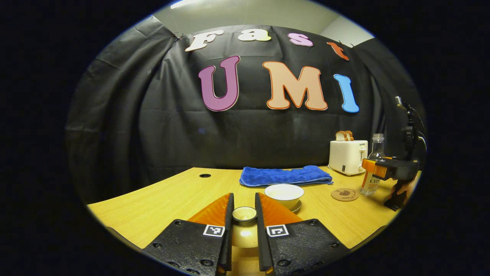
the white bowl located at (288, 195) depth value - 8.6 in
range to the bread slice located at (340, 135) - 16.8 in
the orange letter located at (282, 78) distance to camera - 20.1 in
